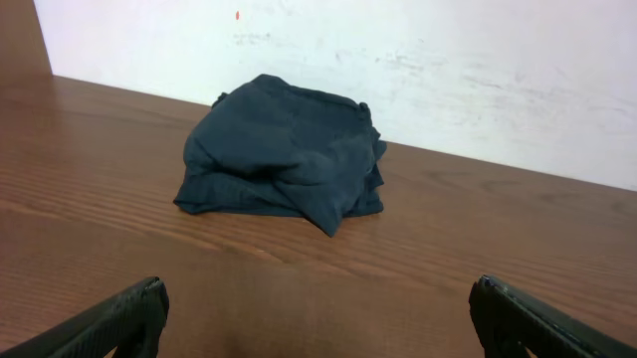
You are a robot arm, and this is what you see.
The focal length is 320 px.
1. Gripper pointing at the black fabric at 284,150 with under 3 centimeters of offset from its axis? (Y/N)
N.
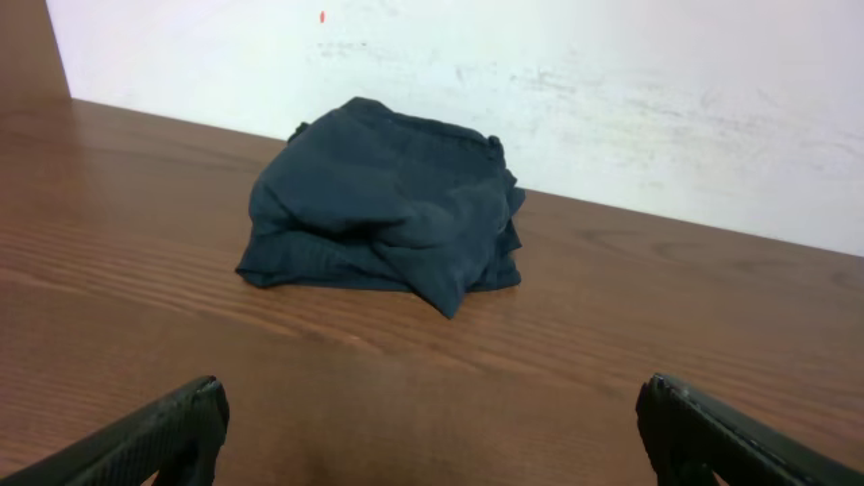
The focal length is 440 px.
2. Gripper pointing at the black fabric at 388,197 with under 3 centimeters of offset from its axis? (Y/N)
N.
